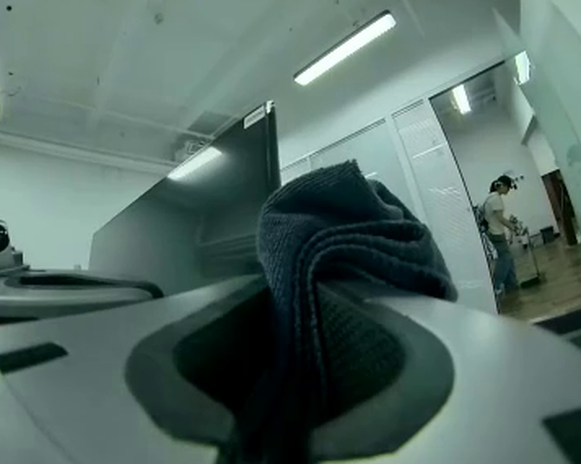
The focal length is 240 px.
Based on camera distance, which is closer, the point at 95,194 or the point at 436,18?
the point at 436,18

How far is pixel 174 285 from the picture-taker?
22.2cm

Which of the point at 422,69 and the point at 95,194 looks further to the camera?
the point at 95,194

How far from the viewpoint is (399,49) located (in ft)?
7.077

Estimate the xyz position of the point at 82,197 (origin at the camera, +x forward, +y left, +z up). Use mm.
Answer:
(3170, 3237, 318)

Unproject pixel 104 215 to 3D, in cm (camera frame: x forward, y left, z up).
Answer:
(343.4, 294.2, 9.0)

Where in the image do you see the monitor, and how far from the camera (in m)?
(205, 202), 0.192 m

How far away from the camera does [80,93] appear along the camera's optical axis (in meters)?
2.382

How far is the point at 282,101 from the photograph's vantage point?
3454 millimetres

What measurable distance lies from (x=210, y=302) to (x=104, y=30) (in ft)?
10.558

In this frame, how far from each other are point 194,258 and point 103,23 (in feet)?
10.126

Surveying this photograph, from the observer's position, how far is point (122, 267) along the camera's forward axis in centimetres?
33.3

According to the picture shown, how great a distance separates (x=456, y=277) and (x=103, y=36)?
4.402 meters

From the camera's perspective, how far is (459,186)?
2.008 meters

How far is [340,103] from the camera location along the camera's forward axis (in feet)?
9.152

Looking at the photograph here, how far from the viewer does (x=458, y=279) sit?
2.120 m

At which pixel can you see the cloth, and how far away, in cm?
(337, 235), 10.2 cm

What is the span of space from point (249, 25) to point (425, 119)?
2262 millimetres

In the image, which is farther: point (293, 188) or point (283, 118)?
point (283, 118)
